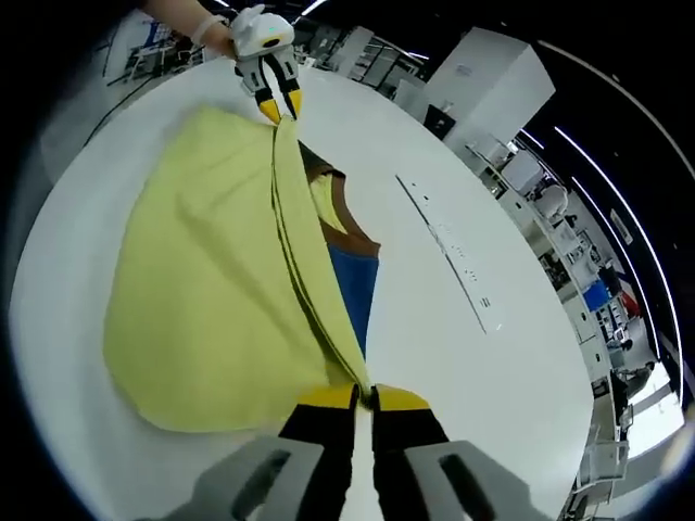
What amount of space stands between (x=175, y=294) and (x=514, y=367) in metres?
0.367

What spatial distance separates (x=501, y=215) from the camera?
649 mm

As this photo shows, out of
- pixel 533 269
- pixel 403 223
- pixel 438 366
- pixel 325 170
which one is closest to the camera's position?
pixel 438 366

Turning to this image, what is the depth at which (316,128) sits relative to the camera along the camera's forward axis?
1.135ft

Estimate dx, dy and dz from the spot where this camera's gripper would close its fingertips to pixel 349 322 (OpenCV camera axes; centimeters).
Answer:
(-1.8, -2.4, 2.0)

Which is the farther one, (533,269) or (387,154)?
(533,269)

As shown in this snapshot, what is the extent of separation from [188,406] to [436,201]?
435 mm

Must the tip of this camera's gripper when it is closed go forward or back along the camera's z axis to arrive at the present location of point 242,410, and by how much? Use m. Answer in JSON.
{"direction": "back", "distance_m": 0.032}

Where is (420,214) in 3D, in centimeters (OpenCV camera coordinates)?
(9.1, -9.1, 32.6)

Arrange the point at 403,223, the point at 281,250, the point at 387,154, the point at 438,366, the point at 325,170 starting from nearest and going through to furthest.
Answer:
the point at 281,250
the point at 438,366
the point at 325,170
the point at 403,223
the point at 387,154

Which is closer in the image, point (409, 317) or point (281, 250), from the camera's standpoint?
point (281, 250)

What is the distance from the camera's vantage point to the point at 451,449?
0.164ft

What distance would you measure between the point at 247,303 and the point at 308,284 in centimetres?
4.4

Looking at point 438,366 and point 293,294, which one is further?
point 438,366

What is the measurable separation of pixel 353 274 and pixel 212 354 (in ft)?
0.397

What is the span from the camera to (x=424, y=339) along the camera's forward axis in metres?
0.195

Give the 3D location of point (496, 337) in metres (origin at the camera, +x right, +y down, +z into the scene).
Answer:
(0.179, 0.081, 0.253)

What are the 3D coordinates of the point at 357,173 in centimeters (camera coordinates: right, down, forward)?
(-0.3, -14.7, 30.8)

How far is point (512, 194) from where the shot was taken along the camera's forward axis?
1.690 meters

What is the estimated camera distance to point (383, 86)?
4.203m

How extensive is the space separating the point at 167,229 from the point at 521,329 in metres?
0.466

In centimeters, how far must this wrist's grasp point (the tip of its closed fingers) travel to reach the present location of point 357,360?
1.4

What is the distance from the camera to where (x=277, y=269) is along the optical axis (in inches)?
6.01

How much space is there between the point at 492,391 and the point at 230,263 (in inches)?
10.92

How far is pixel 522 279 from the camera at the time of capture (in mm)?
429

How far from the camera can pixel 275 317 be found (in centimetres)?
13.5

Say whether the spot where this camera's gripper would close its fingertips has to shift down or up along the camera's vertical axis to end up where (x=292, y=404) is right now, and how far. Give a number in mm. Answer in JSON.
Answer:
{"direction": "down", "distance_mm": 19}
